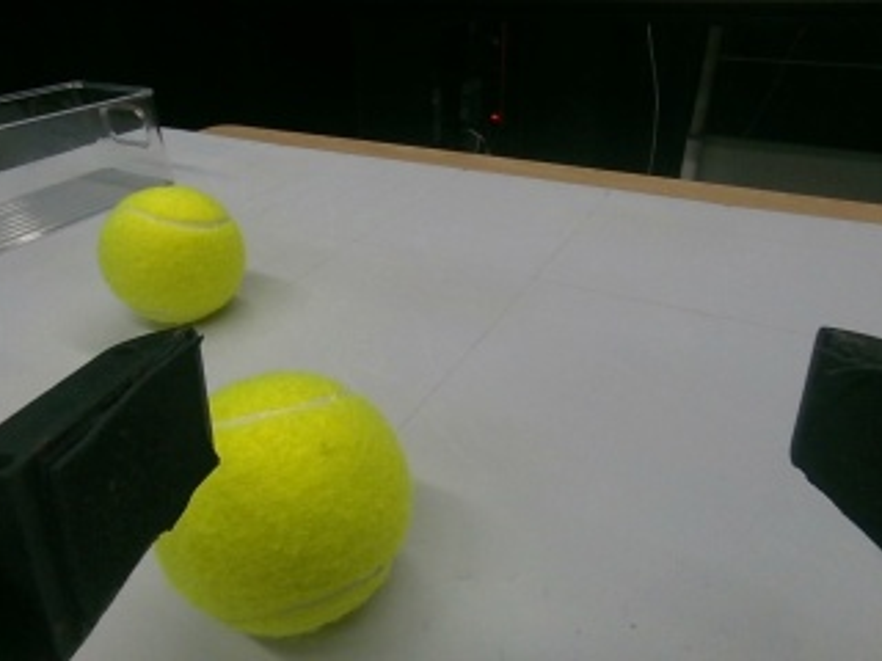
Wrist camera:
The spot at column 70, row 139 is 2.1 inches above the work surface.
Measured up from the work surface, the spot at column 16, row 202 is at 1.0 inches.
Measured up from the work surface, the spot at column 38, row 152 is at 2.0 inches.
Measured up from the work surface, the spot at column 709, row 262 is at 0.0 inches.
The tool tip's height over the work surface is 3.4 inches.
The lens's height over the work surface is 6.1 inches.
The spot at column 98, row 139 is 2.0 inches above the work surface.
